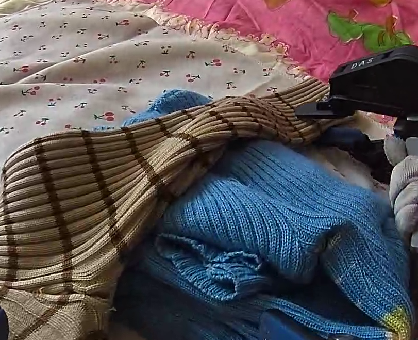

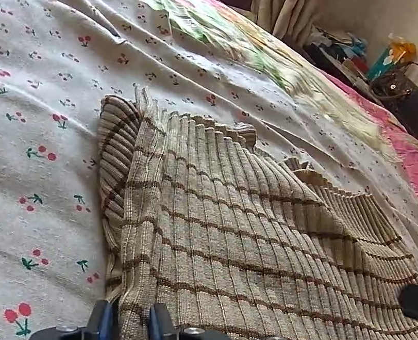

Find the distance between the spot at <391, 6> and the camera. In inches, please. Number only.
78.9

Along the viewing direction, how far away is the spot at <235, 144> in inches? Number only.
13.2

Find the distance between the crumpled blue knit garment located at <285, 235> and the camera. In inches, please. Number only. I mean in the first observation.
6.3

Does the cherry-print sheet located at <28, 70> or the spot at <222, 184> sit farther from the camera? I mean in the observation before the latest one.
cherry-print sheet located at <28, 70>

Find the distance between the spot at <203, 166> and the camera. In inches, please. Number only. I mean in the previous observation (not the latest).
7.8

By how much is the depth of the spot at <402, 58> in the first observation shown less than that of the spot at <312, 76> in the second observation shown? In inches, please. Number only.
30.8

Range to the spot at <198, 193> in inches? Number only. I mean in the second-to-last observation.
7.3

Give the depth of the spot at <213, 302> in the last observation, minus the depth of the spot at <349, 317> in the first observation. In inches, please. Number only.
1.4

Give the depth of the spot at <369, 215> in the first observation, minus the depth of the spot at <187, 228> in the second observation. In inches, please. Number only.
-1.6

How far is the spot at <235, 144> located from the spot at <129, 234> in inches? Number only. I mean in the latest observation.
6.6

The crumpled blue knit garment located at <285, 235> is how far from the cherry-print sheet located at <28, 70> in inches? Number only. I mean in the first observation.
13.7

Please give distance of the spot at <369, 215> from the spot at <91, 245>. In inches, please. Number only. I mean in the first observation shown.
5.3

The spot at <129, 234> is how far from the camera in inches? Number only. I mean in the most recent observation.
7.5

